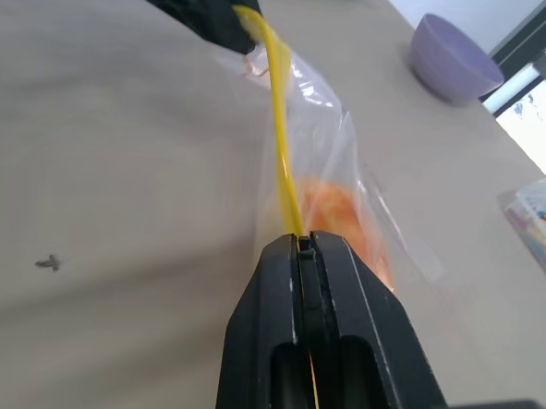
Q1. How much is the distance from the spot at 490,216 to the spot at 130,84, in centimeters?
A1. 34.5 centimeters

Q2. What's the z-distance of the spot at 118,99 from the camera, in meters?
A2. 0.204 meters

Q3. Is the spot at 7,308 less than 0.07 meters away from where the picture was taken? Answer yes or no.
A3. No

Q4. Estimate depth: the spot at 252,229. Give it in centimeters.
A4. 20.4 centimeters

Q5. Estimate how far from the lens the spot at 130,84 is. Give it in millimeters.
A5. 215 millimeters

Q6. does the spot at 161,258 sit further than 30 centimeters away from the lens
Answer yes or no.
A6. No

